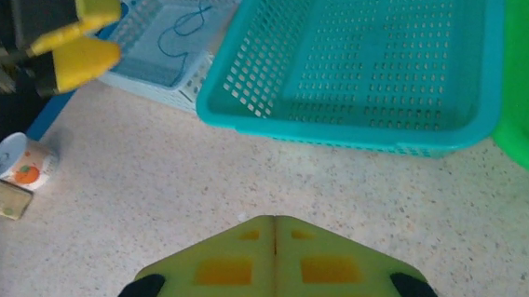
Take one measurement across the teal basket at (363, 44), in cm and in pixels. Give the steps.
True size ~ 26.1 cm
Opposite edges: (240, 6), (503, 15)
Apparent size = sqrt((503 - 240)**2 + (15 - 6)**2) = 263 px
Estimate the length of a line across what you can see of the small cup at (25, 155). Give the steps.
True size ~ 6.5 cm
Opposite edges: (12, 182), (33, 141)
Apparent size = sqrt((33 - 12)**2 + (182 - 141)**2) = 46 px
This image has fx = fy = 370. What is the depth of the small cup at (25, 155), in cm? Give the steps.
Depth = focal length * true size / apparent size = 370 * 6.5 / 46 = 52.3 cm
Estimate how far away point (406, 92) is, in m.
0.387
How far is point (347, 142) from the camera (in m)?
0.271
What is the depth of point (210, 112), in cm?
35.0
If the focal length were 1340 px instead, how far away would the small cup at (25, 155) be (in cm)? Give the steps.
Depth = focal length * true size / apparent size = 1340 * 6.5 / 46 = 189.3 cm
